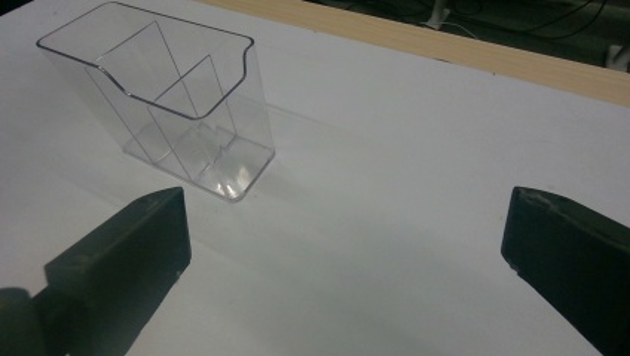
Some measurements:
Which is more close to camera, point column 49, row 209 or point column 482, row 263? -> Point column 482, row 263.
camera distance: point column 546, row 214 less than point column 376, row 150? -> Yes.
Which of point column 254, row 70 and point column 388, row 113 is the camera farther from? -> Point column 388, row 113.
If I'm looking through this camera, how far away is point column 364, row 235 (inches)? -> About 8.7 inches.
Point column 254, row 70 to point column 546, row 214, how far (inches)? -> About 6.8 inches.
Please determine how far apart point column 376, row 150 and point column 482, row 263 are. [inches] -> About 4.4 inches.
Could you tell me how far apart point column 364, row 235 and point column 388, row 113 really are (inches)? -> About 4.9 inches.
